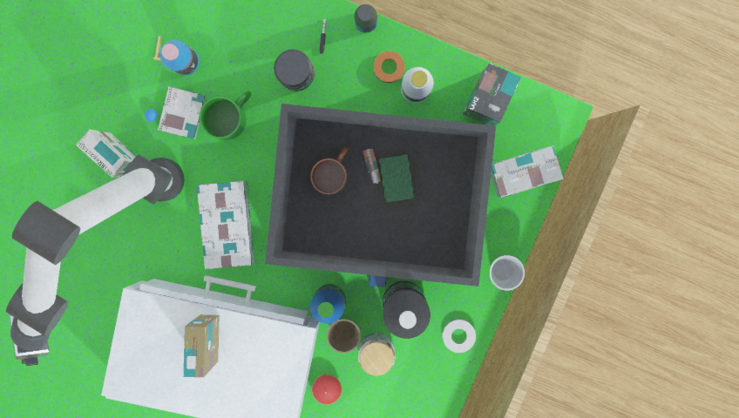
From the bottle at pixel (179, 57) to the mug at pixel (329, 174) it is 0.4 meters.
